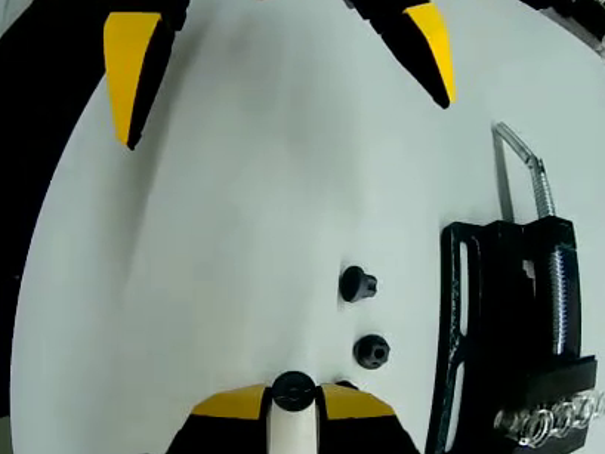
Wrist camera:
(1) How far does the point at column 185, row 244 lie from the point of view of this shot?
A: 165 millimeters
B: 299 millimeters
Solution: A
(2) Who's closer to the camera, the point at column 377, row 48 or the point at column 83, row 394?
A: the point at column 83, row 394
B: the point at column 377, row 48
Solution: A
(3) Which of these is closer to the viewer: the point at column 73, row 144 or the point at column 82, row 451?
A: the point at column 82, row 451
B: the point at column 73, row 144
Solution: A
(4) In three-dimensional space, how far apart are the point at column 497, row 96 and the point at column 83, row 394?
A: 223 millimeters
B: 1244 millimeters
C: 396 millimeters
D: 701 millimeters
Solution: C
